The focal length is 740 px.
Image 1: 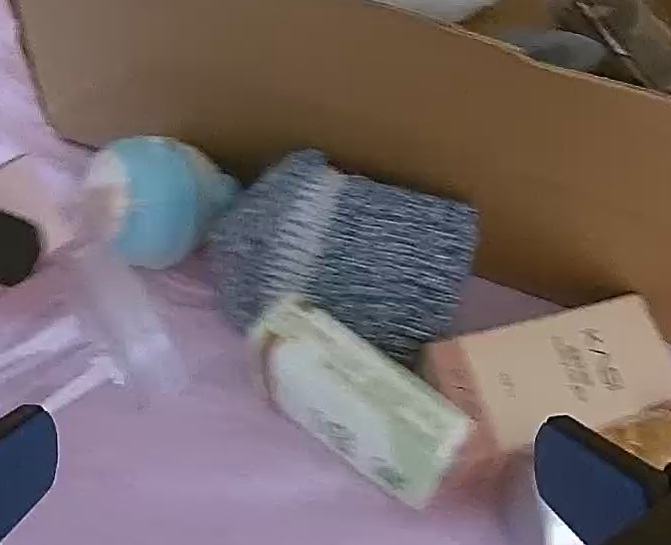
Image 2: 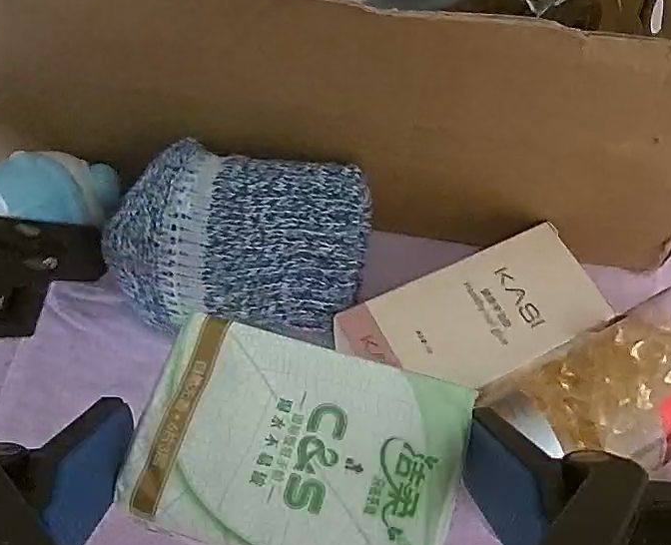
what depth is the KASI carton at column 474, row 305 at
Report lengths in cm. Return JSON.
{"result_cm": 22.1}
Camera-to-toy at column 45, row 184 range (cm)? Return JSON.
{"result_cm": 22.5}
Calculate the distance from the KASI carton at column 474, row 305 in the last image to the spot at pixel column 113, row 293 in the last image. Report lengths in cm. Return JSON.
{"result_cm": 12.4}
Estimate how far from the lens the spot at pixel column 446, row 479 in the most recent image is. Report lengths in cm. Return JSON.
{"result_cm": 13.0}
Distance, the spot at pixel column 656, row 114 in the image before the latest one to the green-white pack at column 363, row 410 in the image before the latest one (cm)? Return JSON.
{"result_cm": 10.8}
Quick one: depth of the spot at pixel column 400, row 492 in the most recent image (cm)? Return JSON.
{"result_cm": 12.8}
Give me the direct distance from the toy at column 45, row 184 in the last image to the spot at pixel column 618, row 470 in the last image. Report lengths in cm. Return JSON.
{"result_cm": 19.5}
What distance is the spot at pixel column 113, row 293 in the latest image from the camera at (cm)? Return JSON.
{"result_cm": 25.3}
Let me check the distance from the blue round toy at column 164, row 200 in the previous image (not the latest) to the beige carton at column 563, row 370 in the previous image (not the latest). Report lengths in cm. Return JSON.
{"result_cm": 13.7}
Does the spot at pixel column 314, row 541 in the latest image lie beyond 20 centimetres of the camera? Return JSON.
{"result": false}
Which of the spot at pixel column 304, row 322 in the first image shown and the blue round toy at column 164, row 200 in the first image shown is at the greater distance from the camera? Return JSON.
{"result": "blue round toy at column 164, row 200 in the first image shown"}
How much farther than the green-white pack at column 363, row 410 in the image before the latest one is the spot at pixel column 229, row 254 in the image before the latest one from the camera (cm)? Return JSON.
{"result_cm": 3.4}
